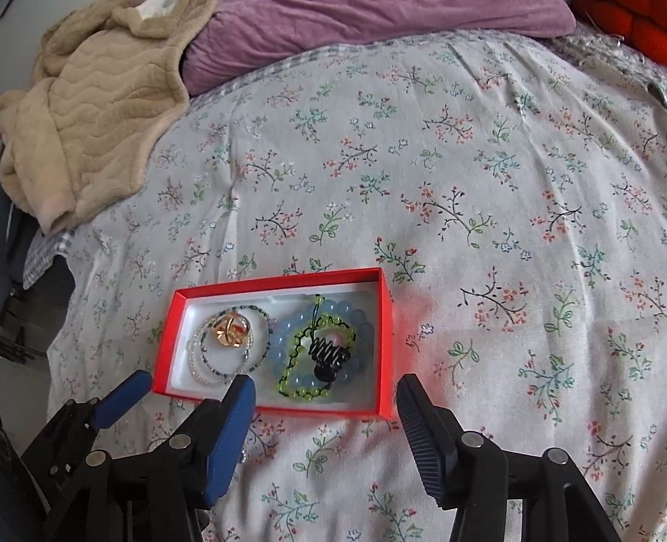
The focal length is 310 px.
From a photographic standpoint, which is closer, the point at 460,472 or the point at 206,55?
the point at 460,472

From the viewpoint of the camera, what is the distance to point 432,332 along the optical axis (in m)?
0.21

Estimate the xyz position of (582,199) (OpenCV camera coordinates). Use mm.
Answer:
(232, -75, 211)

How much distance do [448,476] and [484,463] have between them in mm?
10

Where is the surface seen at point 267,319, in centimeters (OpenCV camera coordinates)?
(-5.0, 3.6, 22.4)

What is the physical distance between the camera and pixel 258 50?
0.46 m

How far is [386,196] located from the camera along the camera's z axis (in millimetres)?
281

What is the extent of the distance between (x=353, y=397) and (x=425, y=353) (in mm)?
66

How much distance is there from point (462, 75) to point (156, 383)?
1.502 feet

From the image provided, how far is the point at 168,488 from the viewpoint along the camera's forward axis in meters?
0.05

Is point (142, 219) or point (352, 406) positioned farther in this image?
point (142, 219)

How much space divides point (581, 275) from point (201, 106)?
60.1 centimetres

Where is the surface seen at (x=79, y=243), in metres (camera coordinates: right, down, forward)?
(-0.600, -0.084, 0.539)

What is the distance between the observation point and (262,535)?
16.9 cm

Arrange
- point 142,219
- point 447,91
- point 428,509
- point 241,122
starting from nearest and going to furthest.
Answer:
point 428,509 → point 447,91 → point 241,122 → point 142,219

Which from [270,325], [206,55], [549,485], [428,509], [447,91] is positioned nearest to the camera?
[549,485]

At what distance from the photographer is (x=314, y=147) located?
13.26 inches

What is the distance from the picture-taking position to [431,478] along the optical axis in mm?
67

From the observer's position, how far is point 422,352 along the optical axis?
20.9cm

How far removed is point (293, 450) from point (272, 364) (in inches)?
2.82

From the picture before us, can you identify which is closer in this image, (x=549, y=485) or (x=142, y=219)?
(x=549, y=485)

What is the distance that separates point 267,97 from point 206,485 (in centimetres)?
45.0

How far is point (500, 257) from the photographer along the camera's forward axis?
222 mm
